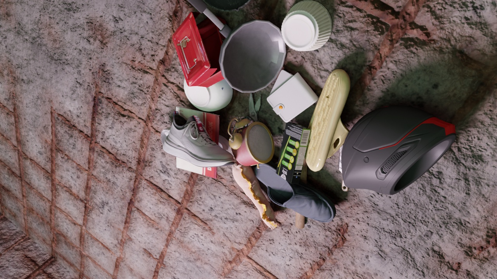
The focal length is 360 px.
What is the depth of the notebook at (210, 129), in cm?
110.5
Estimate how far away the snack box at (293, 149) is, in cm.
94.7
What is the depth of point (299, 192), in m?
0.977
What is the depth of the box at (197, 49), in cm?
92.4
